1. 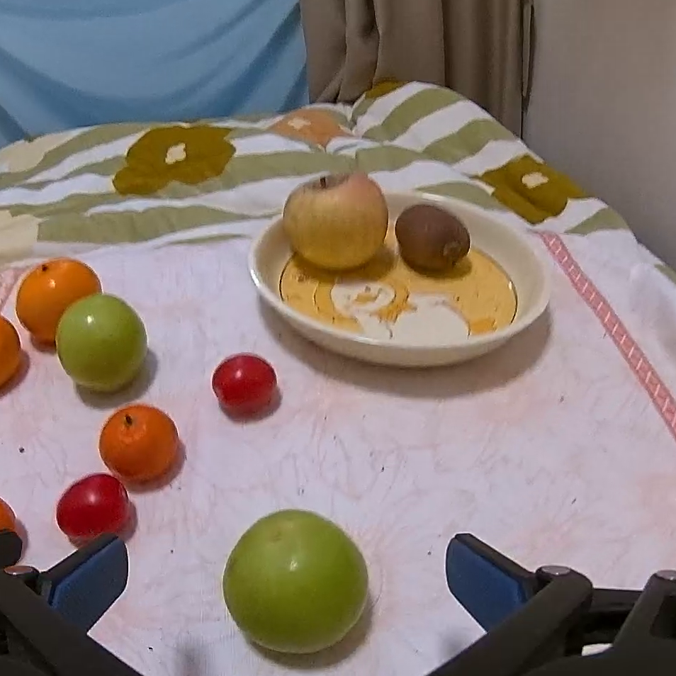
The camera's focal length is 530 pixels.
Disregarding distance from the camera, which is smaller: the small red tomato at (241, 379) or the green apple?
small red tomato
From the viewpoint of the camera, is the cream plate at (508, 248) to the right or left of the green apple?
right
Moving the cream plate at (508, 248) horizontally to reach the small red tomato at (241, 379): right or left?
left
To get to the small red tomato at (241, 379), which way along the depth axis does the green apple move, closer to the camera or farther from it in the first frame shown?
farther
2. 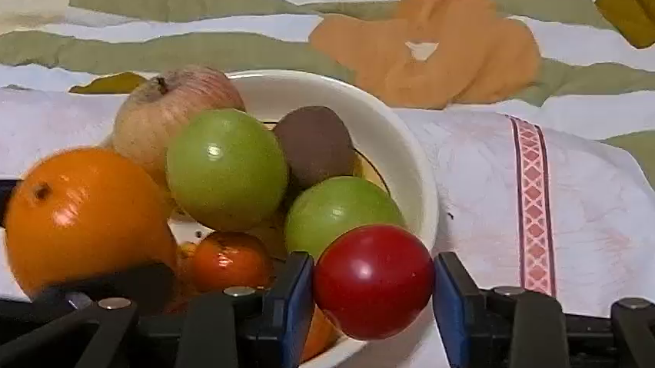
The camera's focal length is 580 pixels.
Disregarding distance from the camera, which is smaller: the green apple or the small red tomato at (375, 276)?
small red tomato
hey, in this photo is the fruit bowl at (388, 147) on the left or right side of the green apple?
right
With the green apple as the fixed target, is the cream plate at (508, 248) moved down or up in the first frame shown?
down
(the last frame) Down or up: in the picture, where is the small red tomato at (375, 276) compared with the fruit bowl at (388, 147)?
down
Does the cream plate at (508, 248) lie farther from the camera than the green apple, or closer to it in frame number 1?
farther
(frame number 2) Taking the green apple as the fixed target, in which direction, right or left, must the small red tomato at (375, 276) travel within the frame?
left
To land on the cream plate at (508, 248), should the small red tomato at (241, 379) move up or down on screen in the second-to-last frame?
up
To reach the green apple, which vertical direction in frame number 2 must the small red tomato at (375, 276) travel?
up
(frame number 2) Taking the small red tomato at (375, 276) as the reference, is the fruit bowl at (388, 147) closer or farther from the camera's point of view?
farther
